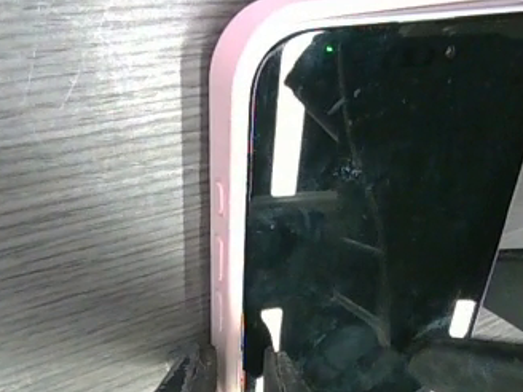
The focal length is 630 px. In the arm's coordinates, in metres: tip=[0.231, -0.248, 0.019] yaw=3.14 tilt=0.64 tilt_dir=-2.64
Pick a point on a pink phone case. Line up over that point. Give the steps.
Pink phone case: at (228, 122)
Spot straight below the gripper: (237, 360)
Offset right in the picture ~ -0.003 m
Offset up in the picture ~ 0.060 m
Picture right, in the arm's axes = (cos(yaw), sin(yaw)) = (cos(3.14), sin(3.14)) = (-1.000, 0.002)
Picture up, in the arm's axes = (-sin(yaw), cos(yaw)) = (-0.002, -1.000)
Move = offset right * picture right + offset up * picture up = -0.003 * (-1.000, 0.002) + 0.060 * (-0.002, -1.000) = (0.003, -0.060) m
Target = tip + move = (0.231, -0.248) + (0.003, -0.060) = (0.234, -0.308) m
Distance to move = sqrt(0.003**2 + (-0.060)**2) = 0.060 m
Lined up before the move (within 0.02 m)? 0.060 >= 0.02, so no
